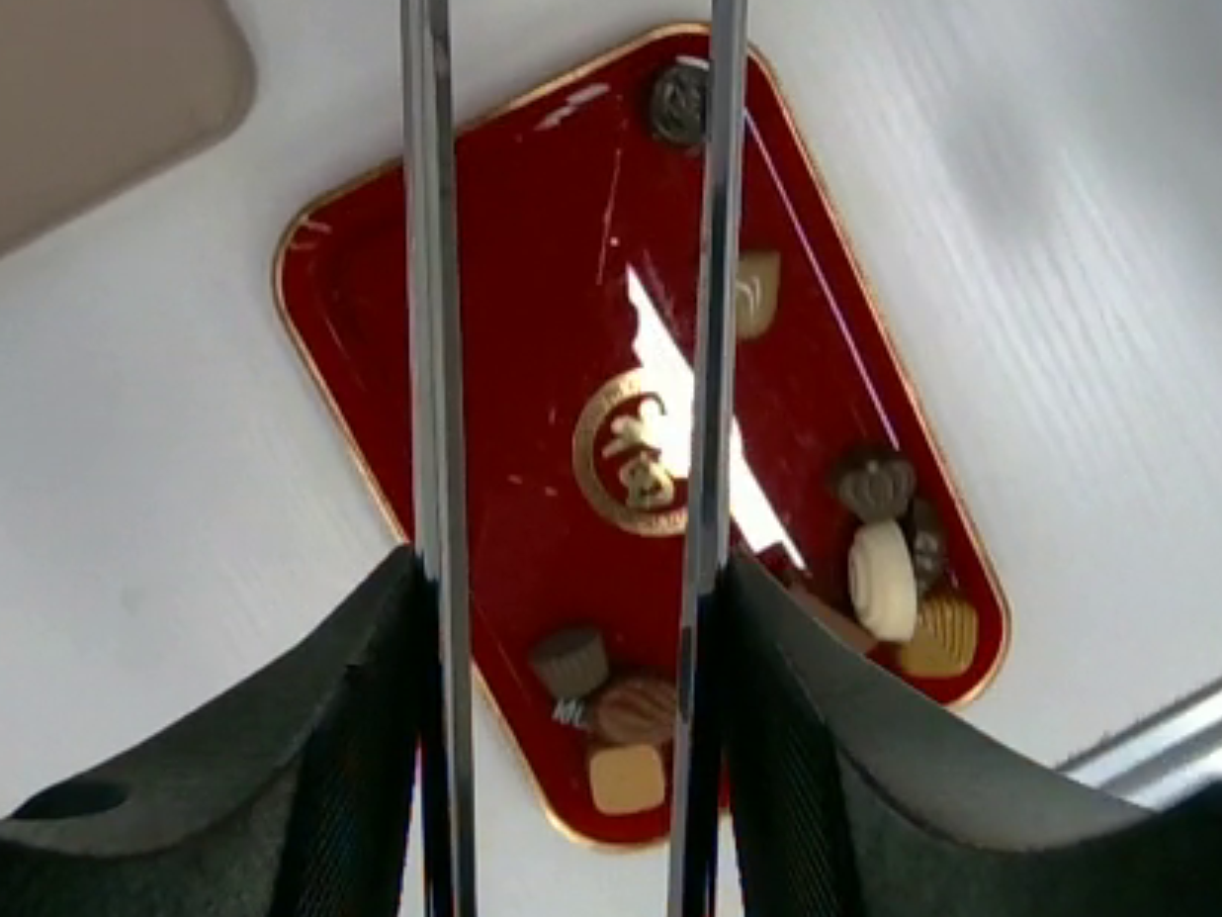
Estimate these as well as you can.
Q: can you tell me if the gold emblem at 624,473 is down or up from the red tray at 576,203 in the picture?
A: down
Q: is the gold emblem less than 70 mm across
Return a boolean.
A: true
